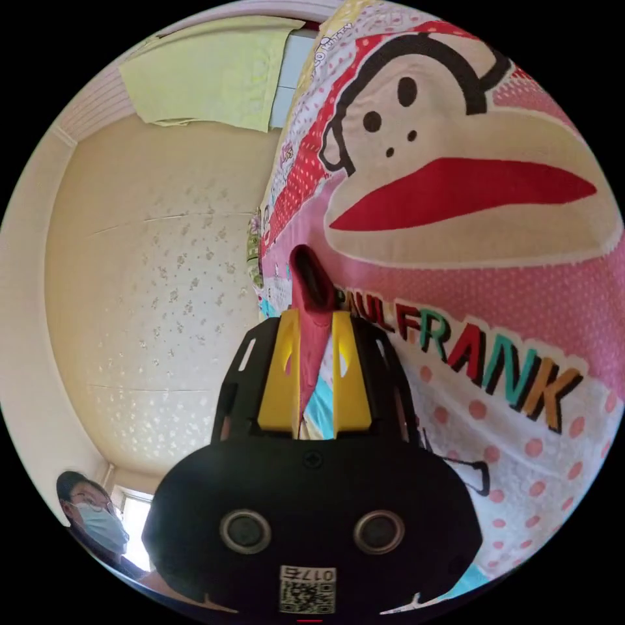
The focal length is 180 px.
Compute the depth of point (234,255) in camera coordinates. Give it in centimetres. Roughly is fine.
104cm.
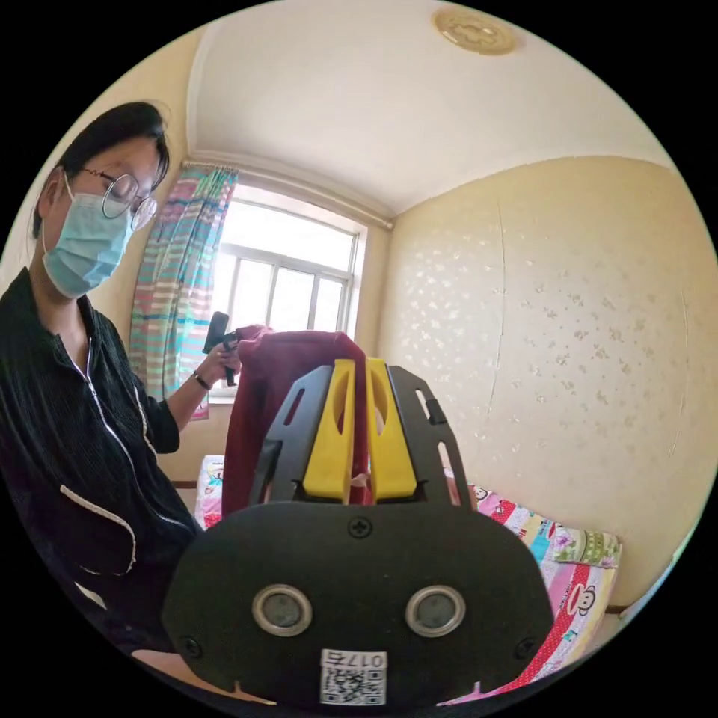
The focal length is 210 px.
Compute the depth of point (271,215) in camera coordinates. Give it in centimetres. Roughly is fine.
170cm.
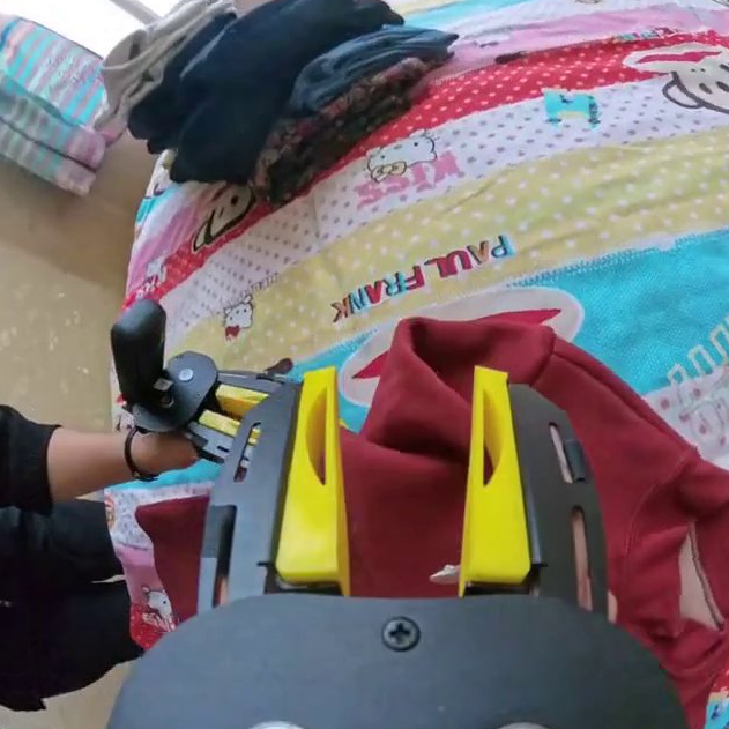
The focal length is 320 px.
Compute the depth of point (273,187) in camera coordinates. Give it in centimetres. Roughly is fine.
39cm.
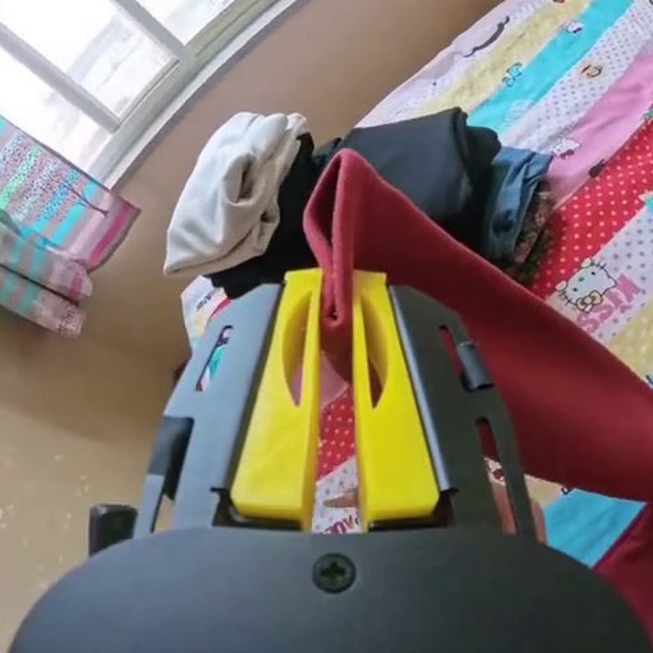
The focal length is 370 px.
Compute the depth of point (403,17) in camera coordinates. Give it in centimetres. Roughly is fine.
99cm.
